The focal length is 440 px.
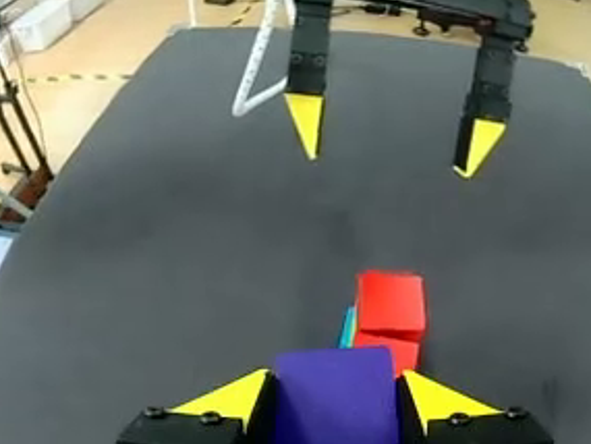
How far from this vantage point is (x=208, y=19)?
8.166ft

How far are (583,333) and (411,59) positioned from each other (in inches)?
16.92

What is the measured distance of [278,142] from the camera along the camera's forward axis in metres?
0.458

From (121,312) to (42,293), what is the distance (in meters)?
0.089

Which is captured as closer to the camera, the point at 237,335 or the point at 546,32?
the point at 237,335

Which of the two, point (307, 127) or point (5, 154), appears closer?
point (307, 127)

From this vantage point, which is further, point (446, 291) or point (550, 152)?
point (550, 152)

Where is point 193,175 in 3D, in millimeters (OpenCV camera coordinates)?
(-103, -46, 433)

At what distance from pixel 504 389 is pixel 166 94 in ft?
1.642

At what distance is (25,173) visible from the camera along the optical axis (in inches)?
59.99

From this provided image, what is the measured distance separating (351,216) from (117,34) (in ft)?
8.856

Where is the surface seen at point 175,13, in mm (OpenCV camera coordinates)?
(-823, -1354, 2581)

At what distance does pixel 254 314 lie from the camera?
0.330 m

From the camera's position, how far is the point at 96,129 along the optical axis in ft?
1.638

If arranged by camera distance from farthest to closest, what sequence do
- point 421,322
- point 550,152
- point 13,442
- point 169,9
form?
point 169,9 → point 550,152 → point 13,442 → point 421,322

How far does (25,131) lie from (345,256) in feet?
4.930

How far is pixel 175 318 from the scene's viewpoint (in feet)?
1.081

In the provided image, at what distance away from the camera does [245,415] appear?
79mm

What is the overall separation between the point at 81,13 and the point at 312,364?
11.392ft

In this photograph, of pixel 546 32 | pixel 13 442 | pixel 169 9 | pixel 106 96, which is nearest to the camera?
pixel 13 442

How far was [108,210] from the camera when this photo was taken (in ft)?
1.337

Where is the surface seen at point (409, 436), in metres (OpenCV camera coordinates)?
(0.022, 0.044, 0.080)

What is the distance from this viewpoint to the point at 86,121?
1862 millimetres
